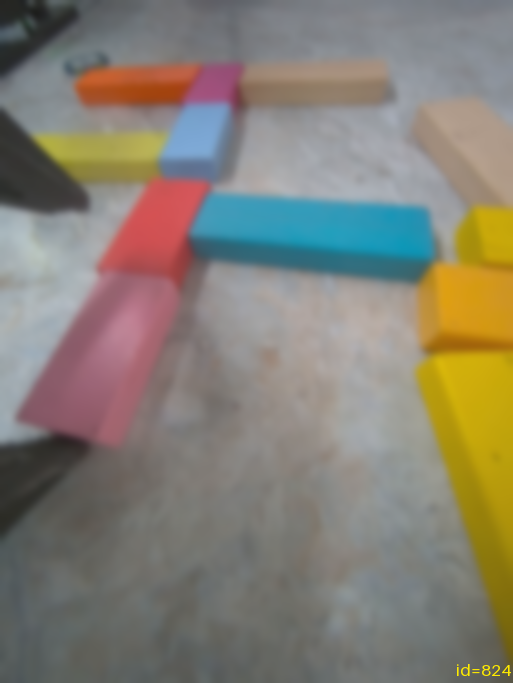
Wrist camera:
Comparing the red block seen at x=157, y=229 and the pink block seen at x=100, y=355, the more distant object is the red block.
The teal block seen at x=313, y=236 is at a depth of 0.114m.
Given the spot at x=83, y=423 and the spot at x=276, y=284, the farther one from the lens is the spot at x=276, y=284.
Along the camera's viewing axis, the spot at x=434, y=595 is 0.078m out.
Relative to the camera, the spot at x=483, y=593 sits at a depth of 0.078m.
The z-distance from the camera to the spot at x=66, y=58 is 0.261m.
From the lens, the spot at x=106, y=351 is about 0.096m away.
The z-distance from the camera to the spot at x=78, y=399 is 0.089m.
